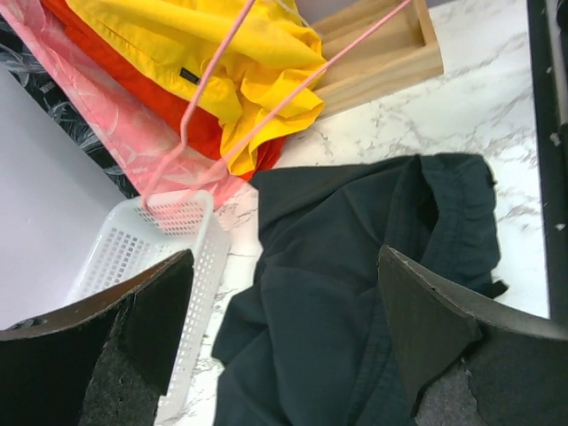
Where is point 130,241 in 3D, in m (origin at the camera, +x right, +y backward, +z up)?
(-0.305, -0.667, -0.053)

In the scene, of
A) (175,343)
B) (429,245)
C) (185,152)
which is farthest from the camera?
(185,152)

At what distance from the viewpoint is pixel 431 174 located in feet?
1.29

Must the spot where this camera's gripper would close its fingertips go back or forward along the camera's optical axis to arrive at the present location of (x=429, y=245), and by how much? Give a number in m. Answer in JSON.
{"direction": "forward", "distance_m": 0.221}

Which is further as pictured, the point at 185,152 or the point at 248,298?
the point at 185,152

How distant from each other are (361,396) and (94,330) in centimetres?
34.3

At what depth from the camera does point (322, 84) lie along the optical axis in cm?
65.3

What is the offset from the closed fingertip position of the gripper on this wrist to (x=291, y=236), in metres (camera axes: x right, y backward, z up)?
(0.005, -0.357, -0.013)

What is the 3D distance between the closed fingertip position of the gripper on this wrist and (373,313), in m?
0.28

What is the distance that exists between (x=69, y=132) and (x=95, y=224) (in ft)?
0.72

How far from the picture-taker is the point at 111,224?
63.8 centimetres

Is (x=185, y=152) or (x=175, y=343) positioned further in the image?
(x=185, y=152)

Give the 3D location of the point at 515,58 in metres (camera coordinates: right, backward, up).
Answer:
(0.332, -0.505, 0.230)

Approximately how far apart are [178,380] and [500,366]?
1.654 feet

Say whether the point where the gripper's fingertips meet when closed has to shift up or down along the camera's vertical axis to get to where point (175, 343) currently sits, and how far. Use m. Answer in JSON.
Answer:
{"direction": "down", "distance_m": 0.028}

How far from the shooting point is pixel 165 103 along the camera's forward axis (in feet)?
1.75

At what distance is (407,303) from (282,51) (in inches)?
19.81

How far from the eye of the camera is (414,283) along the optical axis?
4.17 inches

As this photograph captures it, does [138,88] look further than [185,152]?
No

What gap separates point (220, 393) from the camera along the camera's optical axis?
45.2 cm

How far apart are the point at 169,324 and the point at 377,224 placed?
368 millimetres

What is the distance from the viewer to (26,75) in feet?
1.54

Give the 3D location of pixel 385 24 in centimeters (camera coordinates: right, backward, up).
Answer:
(19.1, -68.1, 37.6)

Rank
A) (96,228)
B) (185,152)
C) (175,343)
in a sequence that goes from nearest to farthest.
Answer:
(175,343) → (185,152) → (96,228)

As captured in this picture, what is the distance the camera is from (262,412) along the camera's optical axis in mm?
405

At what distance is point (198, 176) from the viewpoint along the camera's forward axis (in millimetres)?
630

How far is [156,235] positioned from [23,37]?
0.37 metres
